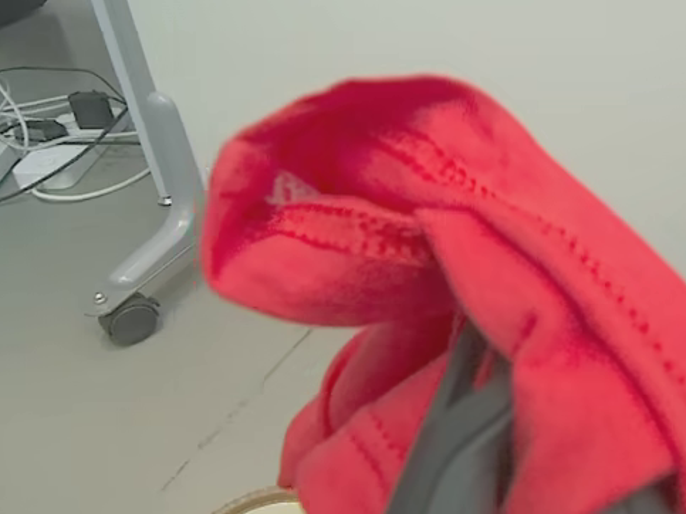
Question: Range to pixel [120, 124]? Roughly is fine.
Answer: 139 cm.

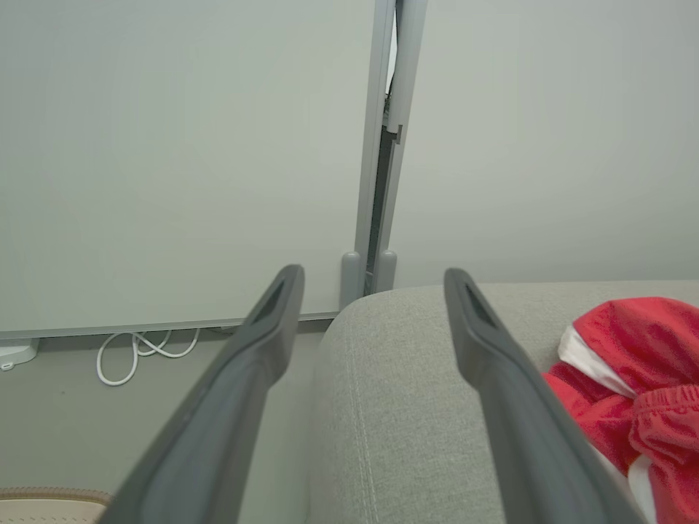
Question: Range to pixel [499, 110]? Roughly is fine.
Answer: 62 cm.

